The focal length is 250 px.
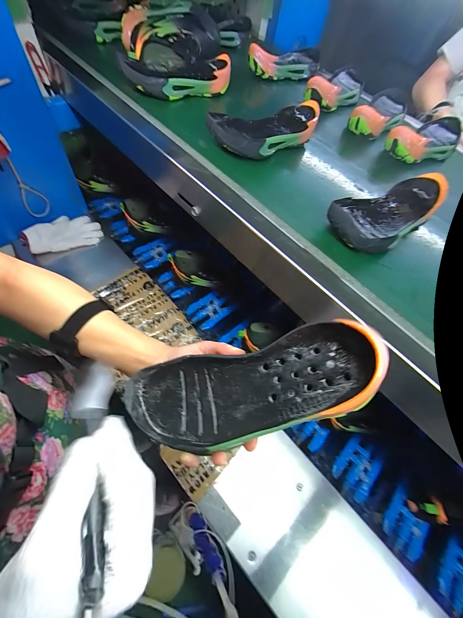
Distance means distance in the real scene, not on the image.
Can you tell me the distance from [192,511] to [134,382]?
0.382 metres

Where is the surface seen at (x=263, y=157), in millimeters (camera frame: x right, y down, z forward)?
(58, -279, 459)

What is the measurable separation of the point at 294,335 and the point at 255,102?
2.322 feet

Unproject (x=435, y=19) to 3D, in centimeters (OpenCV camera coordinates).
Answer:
(63.3, -89.9, 77.4)

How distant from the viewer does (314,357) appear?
23.0 centimetres

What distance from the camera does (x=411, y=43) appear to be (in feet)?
2.802

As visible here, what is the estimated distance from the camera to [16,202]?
667mm

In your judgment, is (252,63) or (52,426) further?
(252,63)

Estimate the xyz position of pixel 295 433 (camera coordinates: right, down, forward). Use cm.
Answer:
(16.0, 31.1, 62.0)

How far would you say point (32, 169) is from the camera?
69.0 centimetres

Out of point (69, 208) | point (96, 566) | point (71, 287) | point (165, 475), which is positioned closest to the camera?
point (96, 566)

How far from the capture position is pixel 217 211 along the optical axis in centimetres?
40.2

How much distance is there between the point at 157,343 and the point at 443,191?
52.2cm

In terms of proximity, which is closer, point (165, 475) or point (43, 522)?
point (43, 522)

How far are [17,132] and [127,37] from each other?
0.350 m

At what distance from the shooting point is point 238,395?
0.823 ft

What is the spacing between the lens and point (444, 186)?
41.9cm

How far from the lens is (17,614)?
134 mm

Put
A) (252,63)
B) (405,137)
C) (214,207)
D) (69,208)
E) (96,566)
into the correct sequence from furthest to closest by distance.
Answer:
1. (69,208)
2. (252,63)
3. (405,137)
4. (214,207)
5. (96,566)

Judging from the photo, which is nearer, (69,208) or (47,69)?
(47,69)

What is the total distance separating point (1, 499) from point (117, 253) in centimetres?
64.9

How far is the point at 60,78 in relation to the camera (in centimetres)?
57.8

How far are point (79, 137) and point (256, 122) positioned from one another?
0.534m
